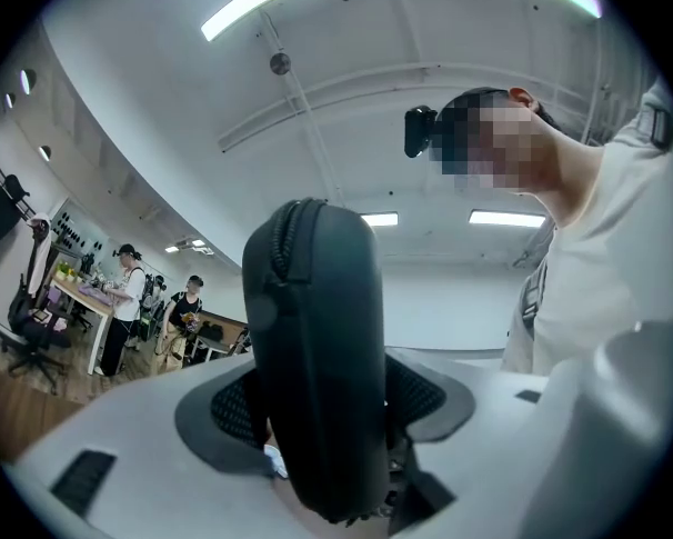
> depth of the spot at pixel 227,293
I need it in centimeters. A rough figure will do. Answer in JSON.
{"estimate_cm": 417}
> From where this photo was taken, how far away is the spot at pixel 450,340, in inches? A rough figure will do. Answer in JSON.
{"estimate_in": 98}
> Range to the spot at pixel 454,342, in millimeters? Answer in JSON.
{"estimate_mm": 2459}
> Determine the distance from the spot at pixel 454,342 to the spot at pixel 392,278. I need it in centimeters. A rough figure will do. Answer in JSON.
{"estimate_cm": 165}
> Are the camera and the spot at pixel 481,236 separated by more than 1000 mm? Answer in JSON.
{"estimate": true}
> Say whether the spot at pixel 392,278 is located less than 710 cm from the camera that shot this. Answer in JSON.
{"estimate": true}
